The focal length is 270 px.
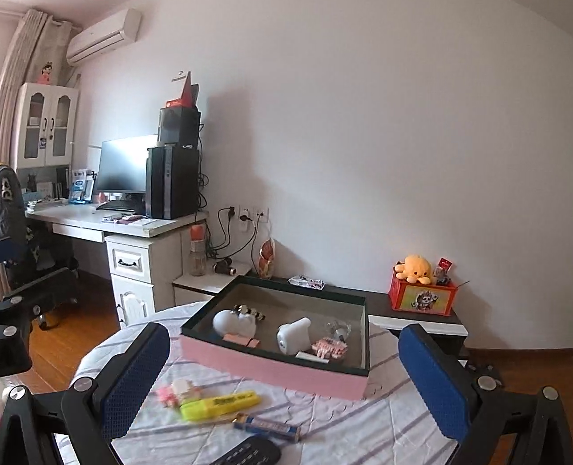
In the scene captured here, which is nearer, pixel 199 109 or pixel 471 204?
pixel 471 204

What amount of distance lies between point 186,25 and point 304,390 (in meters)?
2.107

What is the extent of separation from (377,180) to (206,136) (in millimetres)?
1001

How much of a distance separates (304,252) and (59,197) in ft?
7.020

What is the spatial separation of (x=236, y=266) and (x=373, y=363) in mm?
1205

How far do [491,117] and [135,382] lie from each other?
1.777 metres

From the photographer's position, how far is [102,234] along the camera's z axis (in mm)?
1124

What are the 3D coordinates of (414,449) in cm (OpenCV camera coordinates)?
(15.5, 25.5, 22.4)

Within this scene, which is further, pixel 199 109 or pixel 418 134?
pixel 199 109

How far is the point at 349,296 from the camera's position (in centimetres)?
53.8

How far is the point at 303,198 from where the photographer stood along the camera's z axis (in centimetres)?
145.4

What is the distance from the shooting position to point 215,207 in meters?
1.570

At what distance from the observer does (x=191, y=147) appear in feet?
4.518

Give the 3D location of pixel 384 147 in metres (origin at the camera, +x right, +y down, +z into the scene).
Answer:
(0.506, -0.445, 1.320)

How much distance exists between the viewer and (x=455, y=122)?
1.204m

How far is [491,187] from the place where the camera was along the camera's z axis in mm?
1212

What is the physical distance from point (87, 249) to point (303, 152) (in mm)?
1954

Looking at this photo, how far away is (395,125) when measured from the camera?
1.287 meters

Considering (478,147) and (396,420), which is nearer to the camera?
(396,420)

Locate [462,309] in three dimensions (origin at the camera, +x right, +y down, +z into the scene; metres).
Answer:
(1.063, 0.443, 1.355)

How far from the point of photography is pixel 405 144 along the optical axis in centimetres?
129.2
